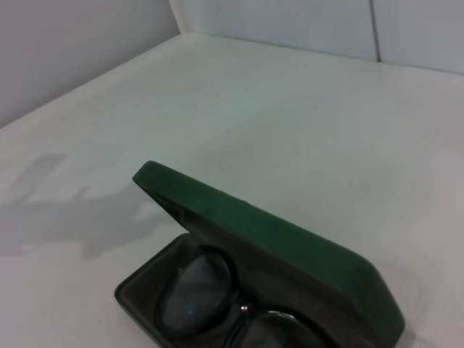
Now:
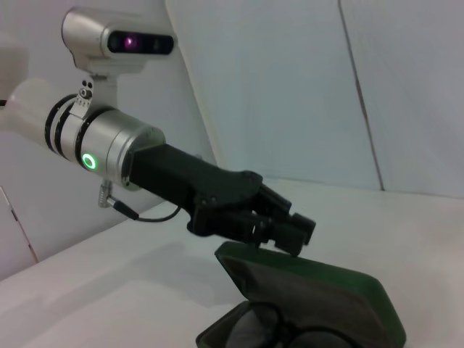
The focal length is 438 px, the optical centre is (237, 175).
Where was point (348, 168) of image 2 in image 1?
[336, 31]
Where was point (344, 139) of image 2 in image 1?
out of view
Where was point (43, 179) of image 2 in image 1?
out of view
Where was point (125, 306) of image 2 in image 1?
[41, 225]
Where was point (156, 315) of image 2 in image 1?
[77, 242]
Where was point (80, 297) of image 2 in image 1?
out of view
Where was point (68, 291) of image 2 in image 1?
out of view
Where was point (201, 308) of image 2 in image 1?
[133, 235]
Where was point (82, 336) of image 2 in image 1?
out of view
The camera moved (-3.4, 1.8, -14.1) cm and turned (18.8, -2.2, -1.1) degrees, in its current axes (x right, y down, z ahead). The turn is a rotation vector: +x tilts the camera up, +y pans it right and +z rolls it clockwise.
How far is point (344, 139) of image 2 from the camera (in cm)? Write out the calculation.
In image 1: out of view, so can't triangulate
Estimated depth ≈ 63.9 cm
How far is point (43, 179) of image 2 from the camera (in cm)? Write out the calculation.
In image 1: out of view, so can't triangulate
Estimated depth ≈ 76.0 cm
